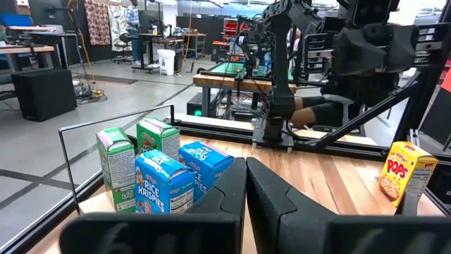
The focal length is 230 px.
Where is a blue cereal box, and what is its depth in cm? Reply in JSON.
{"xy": [165, 177], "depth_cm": 25.3}
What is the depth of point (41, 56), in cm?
312.0
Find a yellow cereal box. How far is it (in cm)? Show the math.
Position in the image: (409, 166)
Endpoints: (392, 202), (417, 148)
Span in the image = √((417 - 392)² + (202 - 148)²) = 60 px
Actual span ≈ 12.7 cm
Distance from the camera = focal length × actual span / span in the image = 230 × 12.7 / 60 = 48.7 cm
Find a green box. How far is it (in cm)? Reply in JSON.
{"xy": [157, 134], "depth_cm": 36.8}
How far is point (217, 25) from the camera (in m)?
4.622
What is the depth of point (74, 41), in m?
3.667
